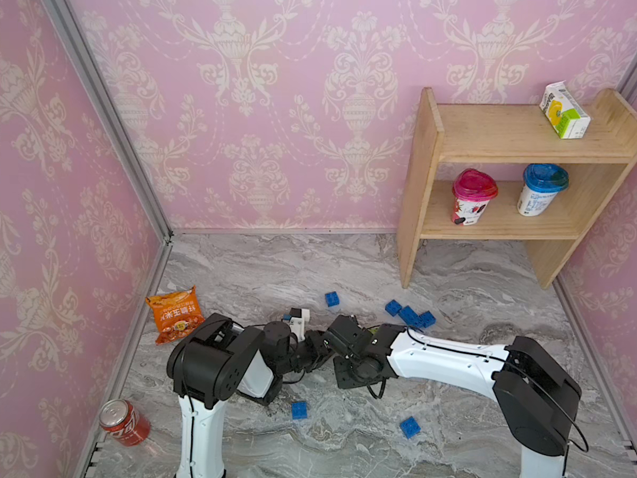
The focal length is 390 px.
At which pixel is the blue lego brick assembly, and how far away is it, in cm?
(426, 319), 100.8 cm
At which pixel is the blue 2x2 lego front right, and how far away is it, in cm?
(409, 427), 83.8 cm
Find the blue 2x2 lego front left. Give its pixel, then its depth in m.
(300, 411), 0.862 m
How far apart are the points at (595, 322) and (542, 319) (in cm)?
15.2
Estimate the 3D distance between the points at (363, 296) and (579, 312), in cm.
60.5
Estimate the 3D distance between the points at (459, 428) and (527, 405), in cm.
43.1
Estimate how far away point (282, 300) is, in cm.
106.8
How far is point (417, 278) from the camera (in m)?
1.12
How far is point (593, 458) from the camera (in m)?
0.82
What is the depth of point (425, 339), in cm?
60.4
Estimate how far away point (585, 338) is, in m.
1.05
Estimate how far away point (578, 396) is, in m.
0.51
